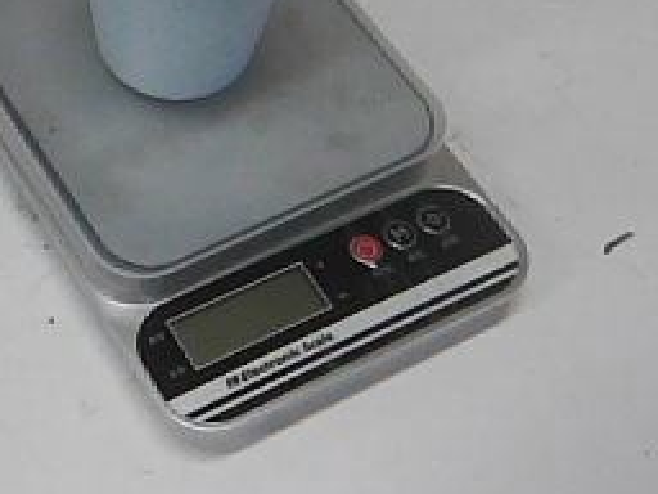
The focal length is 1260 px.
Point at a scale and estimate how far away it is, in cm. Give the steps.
Pixel: (278, 240)
Edges: (65, 252), (393, 53)
Size in the image = √((393 − 65)² + (252 − 53)²) = 384 px
True size ≈ 14.3 cm
Distance = focal length × true size / size in the image = 1260 × 14.3 / 384 = 46.9 cm
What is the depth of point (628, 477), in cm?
42.3
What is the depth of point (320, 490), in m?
0.416
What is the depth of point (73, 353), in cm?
43.7
